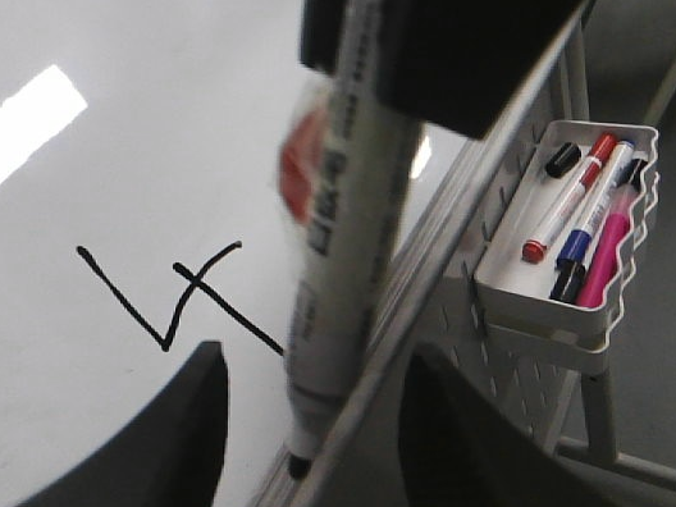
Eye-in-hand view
Measured from the camera, the spot at x=255, y=63 is 27.5 cm away.
Measured from the camera, the spot at x=40, y=441 is 19.0 cm away.
Measured from the camera, the spot at x=530, y=106 is 33.6 cm away.
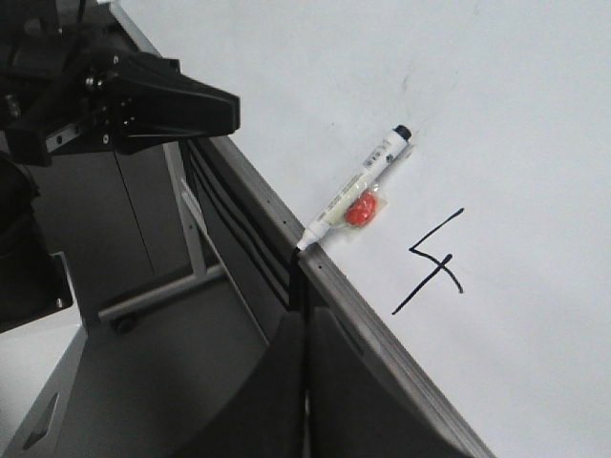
Measured from the camera, the spot at x=112, y=416 is 120.6 cm away.
Measured from the camera, the spot at x=317, y=320 is 10.4 cm away.
Measured from the camera, the spot at x=137, y=35 is 73.6 cm away.
